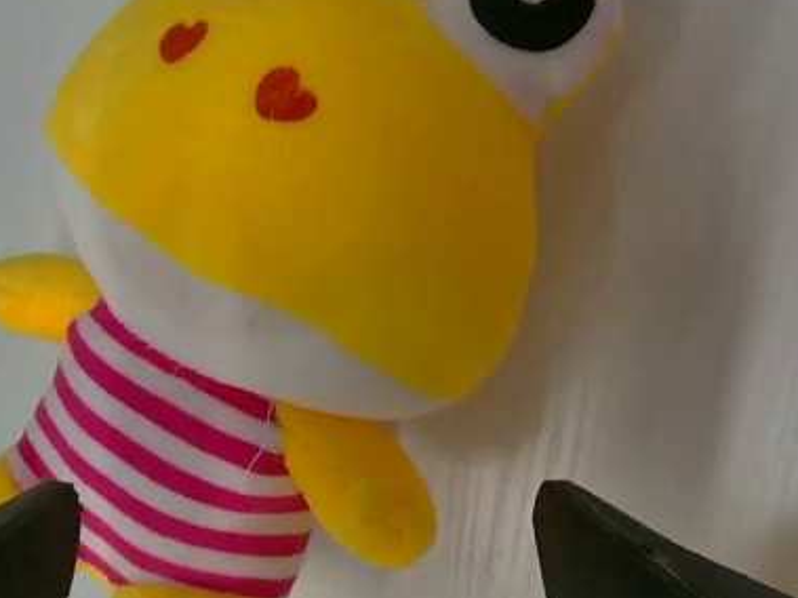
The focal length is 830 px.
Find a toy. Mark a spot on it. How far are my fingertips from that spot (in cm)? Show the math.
Where the fingertips would meet: at (305, 496), depth ≈ 14.9 cm
Toy: at (295, 135), depth ≈ 14.4 cm
Forward = object depth - fingertip depth = 14.4 - 14.9 = -0.5 cm
Right of the fingertips ≈ -0.2 cm
Down from the fingertips ≈ -6.4 cm
Straight-line distance = sqrt(forward^2 + right^2 + down^2) = sqrt((-0.5)^2 + (-0.2)^2 + (-6.4)^2) = 6.4 cm
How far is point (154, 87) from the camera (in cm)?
15.4
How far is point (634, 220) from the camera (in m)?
0.196
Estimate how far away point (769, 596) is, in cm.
9.2
